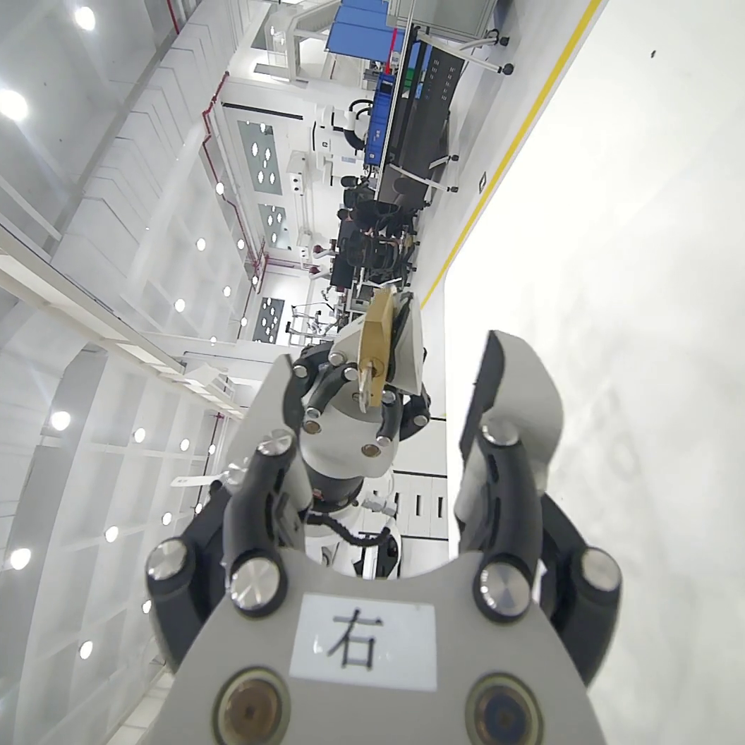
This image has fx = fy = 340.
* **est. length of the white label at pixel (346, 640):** 0.022 m.
